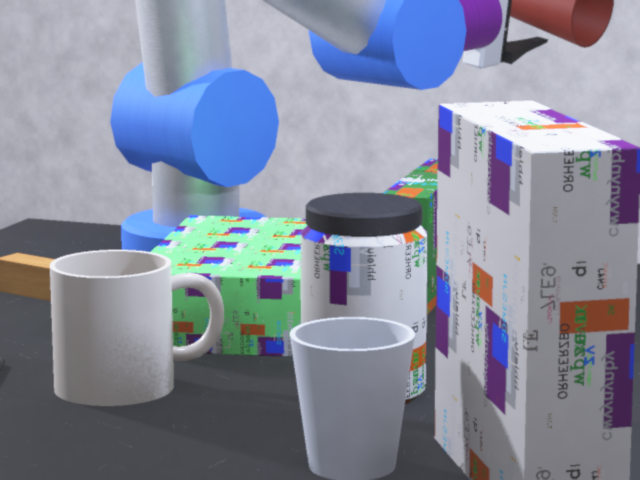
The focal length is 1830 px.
- What distance separates the block seen at 26,276 from the camera?
Options: 1500 millimetres | 2950 millimetres
- 1500 millimetres
- What distance separates the mug seen at 120,326 from the camera?
Options: 1689 millimetres | 1206 millimetres
- 1206 millimetres
- What distance separates the cup seen at 352,393 from the camera?
Options: 1617 millimetres | 3797 millimetres | 1055 millimetres | 2478 millimetres
- 1055 millimetres
